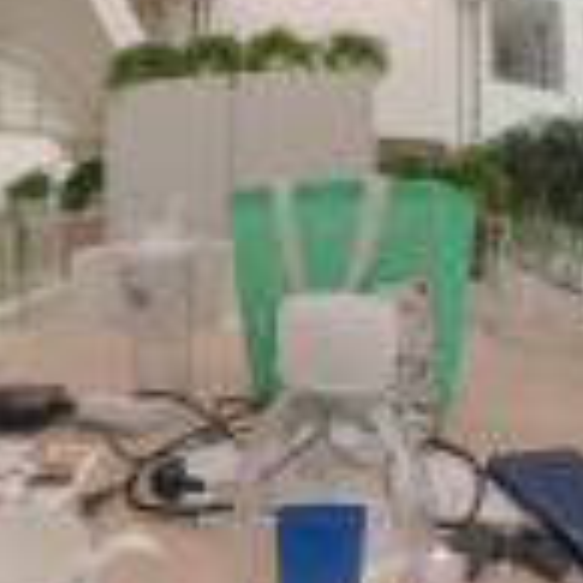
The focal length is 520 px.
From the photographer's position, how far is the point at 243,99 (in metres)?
2.923

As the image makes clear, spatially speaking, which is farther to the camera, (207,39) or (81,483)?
(207,39)

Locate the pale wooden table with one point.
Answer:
(561, 411)

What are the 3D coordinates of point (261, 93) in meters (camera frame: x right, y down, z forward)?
(-0.188, -1.176, 2.912)

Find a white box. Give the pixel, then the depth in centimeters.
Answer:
(171, 171), 300.4 centimeters

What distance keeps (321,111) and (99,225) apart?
1.545 meters

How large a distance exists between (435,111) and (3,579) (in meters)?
6.602

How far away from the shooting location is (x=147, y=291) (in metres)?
0.595

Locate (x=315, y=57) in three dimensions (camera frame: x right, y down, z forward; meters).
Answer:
(0.115, -1.481, 3.024)

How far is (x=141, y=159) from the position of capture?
300.4cm

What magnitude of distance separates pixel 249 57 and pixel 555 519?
3.171 m

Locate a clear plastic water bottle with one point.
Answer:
[339, 531]

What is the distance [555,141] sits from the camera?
404.5cm

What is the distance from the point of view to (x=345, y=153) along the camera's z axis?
2.950 m

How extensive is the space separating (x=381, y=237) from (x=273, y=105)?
2.585m

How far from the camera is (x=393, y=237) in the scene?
1.833ft

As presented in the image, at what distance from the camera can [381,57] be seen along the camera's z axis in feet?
9.626

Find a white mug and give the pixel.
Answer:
[33,573]

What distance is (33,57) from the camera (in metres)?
4.910

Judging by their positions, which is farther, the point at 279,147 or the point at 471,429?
the point at 279,147

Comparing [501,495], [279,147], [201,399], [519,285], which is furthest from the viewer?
[519,285]

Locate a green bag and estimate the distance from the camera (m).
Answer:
[381, 231], 0.560 m
